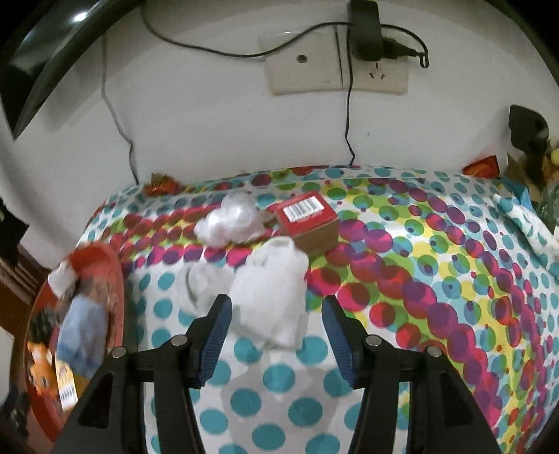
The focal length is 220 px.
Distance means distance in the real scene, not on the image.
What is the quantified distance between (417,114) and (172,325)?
0.384 meters

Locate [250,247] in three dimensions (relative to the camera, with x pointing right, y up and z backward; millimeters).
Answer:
(-27, -6, -226)

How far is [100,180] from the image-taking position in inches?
13.81

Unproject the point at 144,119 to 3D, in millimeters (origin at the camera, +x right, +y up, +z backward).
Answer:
(-205, 191, -249)

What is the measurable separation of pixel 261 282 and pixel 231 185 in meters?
0.208

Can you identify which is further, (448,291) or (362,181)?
(362,181)

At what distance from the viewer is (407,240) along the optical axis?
193 mm

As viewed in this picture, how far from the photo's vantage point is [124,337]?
141 mm

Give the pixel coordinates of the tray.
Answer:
(115,297)

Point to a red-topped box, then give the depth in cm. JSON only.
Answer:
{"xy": [309, 220], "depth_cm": 17.5}

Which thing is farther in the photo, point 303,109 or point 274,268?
point 303,109

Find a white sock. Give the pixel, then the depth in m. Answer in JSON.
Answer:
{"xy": [268, 304], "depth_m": 0.132}

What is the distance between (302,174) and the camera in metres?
0.287

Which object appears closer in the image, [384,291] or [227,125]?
[384,291]

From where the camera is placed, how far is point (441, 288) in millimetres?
152

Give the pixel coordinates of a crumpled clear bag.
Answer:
(230,220)

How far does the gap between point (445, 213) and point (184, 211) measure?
13.90 inches

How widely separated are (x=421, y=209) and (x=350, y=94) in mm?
165

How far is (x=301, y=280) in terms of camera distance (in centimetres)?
15.1

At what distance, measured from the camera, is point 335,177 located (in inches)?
10.79

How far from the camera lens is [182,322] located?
182mm
